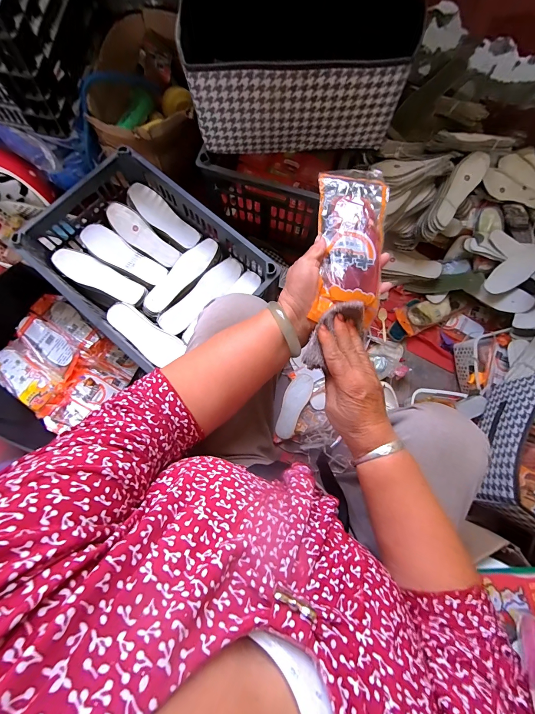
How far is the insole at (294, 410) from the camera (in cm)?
81.8
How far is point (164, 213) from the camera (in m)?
0.74
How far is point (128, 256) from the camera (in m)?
0.70
